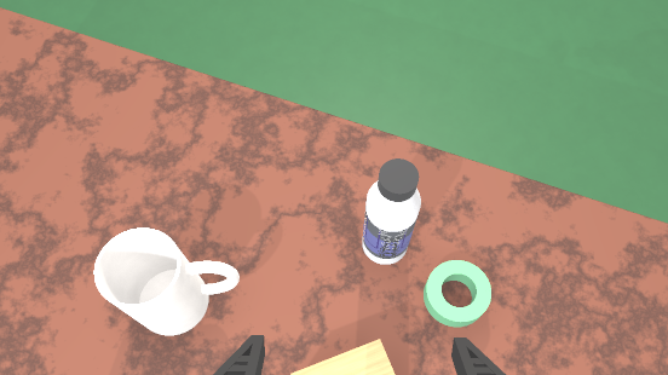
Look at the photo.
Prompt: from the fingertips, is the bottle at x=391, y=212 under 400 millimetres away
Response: Yes

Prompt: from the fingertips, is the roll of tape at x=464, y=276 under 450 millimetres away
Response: Yes

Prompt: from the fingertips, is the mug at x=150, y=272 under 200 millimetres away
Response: No

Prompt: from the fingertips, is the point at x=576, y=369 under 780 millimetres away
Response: Yes

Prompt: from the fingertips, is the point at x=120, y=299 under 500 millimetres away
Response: Yes

